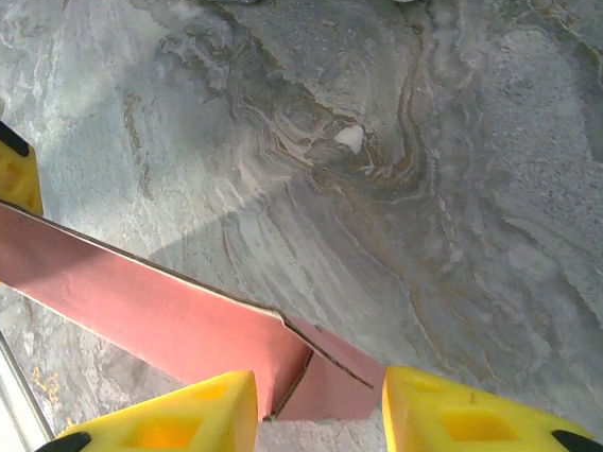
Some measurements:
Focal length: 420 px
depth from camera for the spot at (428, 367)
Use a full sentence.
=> The range from the camera to the spot at (428, 367) is 0.216 meters.
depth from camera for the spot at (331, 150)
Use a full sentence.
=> The range from the camera to the spot at (331, 150) is 0.281 meters.
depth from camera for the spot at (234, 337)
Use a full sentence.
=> The range from the camera to the spot at (234, 337) is 0.119 meters.
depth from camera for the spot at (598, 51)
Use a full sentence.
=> The range from the camera to the spot at (598, 51) is 0.233 meters.
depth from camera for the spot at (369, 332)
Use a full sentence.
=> The range from the camera to the spot at (369, 332) is 0.233 meters.
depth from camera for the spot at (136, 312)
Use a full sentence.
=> The range from the camera to the spot at (136, 312) is 0.134 meters.
